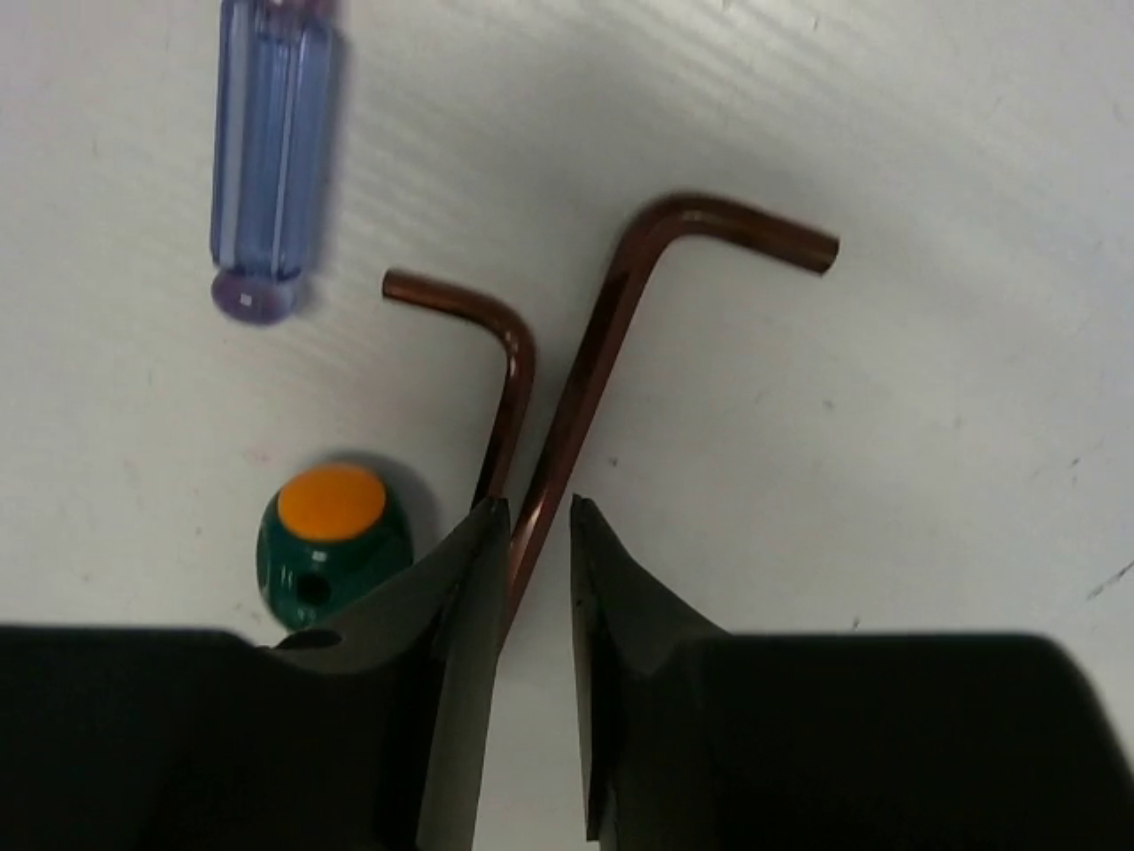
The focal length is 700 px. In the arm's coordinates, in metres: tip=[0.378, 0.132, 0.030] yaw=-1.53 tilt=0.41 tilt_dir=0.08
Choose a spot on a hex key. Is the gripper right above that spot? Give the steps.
Hex key: pixel (408, 288)
Spot straight below the gripper: (541, 477)
Gap right in the image ≈ -0.026 m
Gap up in the image ≈ 0.045 m
Image right, in the arm's axes = (cos(yaw), sin(yaw)) = (cos(-1.53), sin(-1.53)) = (0.041, -0.999)
Image up, in the arm's axes = (-sin(yaw), cos(yaw)) = (0.999, 0.041)
Move = gap right × image right + gap up × image up = -0.026 × (0.041, -0.999) + 0.045 × (0.999, 0.041) = (0.044, 0.028) m
New position = tip + move = (0.378, 0.132) + (0.044, 0.028) = (0.422, 0.160) m
Length of the move = √(0.044² + 0.028²) = 0.052 m
Lined up (within 0.02 m)? 0.052 ≥ 0.02, so no
